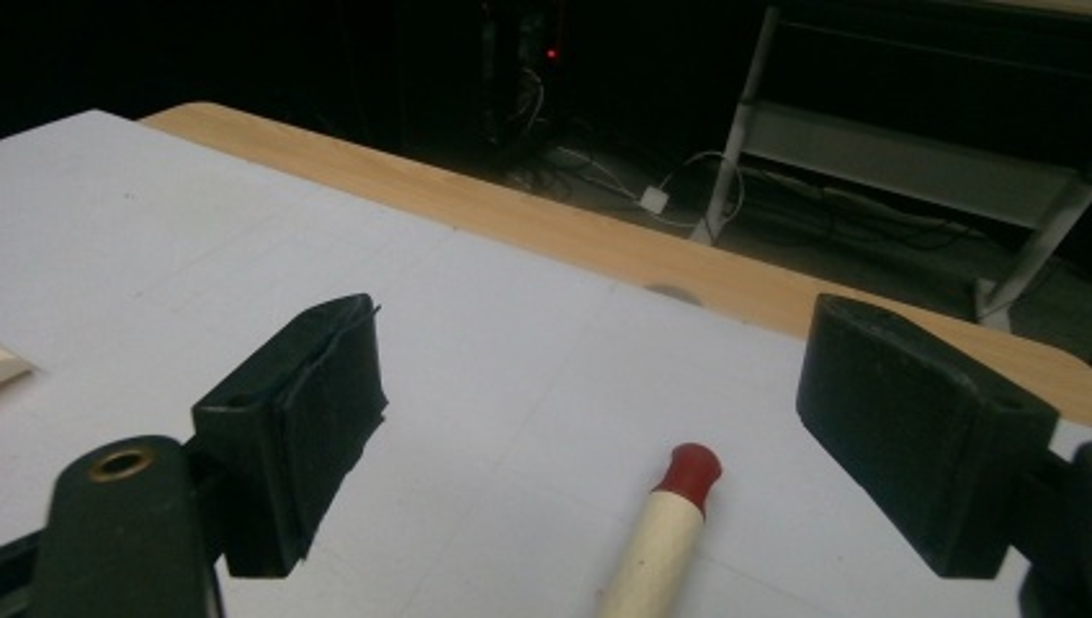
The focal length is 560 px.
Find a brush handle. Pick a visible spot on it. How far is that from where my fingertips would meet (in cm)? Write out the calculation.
Where the fingertips would meet: at (589, 341), depth ≈ 11.2 cm
Brush handle: at (627, 593), depth ≈ 18.8 cm
Ahead = object depth - fingertip depth = 18.8 - 11.2 = 7.6 cm
Right of the fingertips ≈ 1.9 cm
Down from the fingertips ≈ 9.0 cm
Straight-line distance = √(ahead² + right² + down²) = √(7.6² + 1.9² + 9.0²) = 11.9 cm
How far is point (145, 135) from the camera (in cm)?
47.5
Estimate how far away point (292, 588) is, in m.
0.20
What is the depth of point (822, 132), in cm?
142.2
